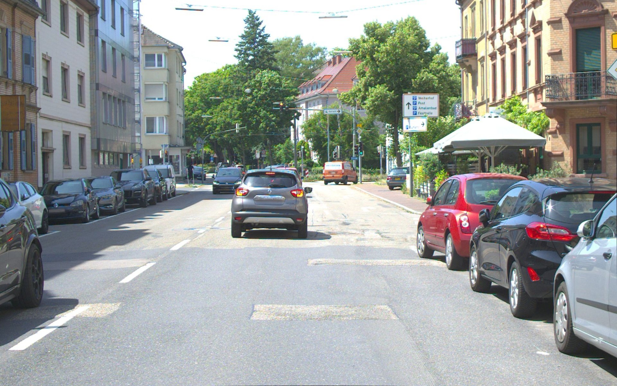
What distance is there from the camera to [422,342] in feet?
32.7

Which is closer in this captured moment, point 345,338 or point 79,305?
point 345,338

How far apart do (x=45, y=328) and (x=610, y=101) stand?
102ft

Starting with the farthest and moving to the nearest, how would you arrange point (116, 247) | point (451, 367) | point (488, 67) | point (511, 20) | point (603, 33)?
point (488, 67), point (511, 20), point (603, 33), point (116, 247), point (451, 367)

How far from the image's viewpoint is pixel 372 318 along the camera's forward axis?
11411 millimetres

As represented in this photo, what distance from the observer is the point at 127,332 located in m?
10.6

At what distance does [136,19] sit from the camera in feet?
218

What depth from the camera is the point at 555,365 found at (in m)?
8.82

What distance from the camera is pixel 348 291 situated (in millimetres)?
14062

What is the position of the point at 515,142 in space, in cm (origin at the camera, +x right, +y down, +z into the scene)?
(770, -170, 4054)

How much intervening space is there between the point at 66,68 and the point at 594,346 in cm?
4185

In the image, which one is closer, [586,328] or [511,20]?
[586,328]

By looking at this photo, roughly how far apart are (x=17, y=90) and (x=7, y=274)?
101 feet

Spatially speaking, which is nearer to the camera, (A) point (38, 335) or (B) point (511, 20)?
(A) point (38, 335)

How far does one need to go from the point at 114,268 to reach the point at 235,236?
761 cm

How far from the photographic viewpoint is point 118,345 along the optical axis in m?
9.77

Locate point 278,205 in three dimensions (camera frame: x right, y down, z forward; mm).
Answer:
(-622, 356, 24250)

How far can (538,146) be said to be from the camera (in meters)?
43.9

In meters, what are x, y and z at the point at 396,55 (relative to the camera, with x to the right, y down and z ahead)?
(6.48, -9.61, 79.76)

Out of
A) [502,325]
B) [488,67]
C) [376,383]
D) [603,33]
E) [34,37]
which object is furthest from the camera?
[488,67]

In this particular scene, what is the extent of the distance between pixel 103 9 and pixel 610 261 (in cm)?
5137

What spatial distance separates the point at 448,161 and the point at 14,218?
122ft

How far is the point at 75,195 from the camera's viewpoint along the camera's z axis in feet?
113
